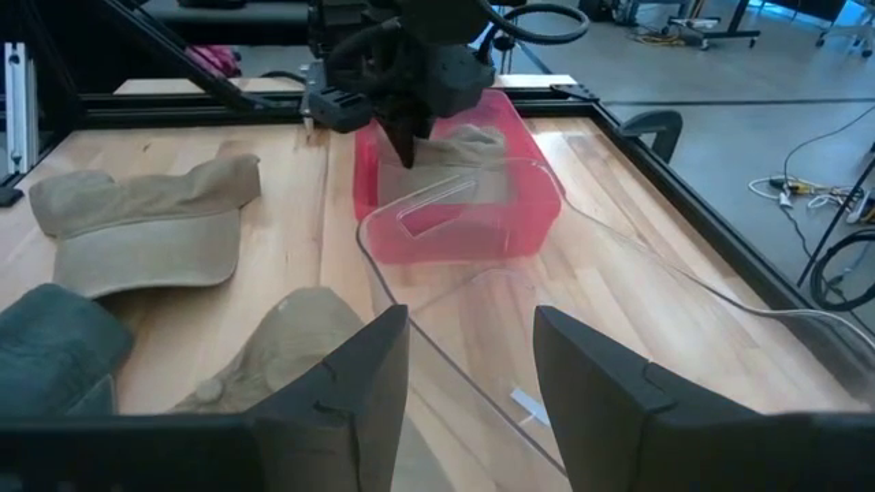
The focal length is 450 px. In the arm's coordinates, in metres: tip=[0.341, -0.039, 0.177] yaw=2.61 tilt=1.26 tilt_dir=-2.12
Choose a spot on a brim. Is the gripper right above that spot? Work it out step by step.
Brim: pixel (159, 253)
Going straight down, the gripper lands: below the image
Offset right in the image ~ -0.220 m
Offset up in the image ~ 0.194 m
Image right, in the arm's axes = (cos(yaw), sin(yaw)) = (cos(2.61), sin(2.61)) = (-0.862, 0.507)
Image up, in the arm's axes = (-sin(yaw), cos(yaw)) = (-0.507, -0.862)
Move = offset right * image right + offset up * image up = -0.220 * (-0.862, 0.507) + 0.194 * (-0.507, -0.862) = (0.091, -0.279) m
New position = tip + move = (0.341, -0.039) + (0.091, -0.279) = (0.432, -0.318) m
Length of the move = sqrt(0.091**2 + (-0.279)**2) = 0.293 m
Lined up (within 0.02 m)? 0.293 >= 0.02, so no
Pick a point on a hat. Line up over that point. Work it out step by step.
Hat: pixel (144, 230)
Going straight down, the gripper lands: below the image
Offset right in the image ~ -0.239 m
Offset up in the image ~ 0.215 m
Image right, in the arm's axes = (cos(yaw), sin(yaw)) = (cos(2.61), sin(2.61)) = (-0.862, 0.507)
Image up, in the arm's axes = (-sin(yaw), cos(yaw)) = (-0.507, -0.862)
Move = offset right * image right + offset up * image up = -0.239 * (-0.862, 0.507) + 0.215 * (-0.507, -0.862) = (0.097, -0.307) m
New position = tip + move = (0.341, -0.039) + (0.097, -0.307) = (0.438, -0.346) m
Length of the move = sqrt(0.097**2 + (-0.307)**2) = 0.322 m
Lined up to begin with (within 0.02 m)? 0.322 >= 0.02, so no
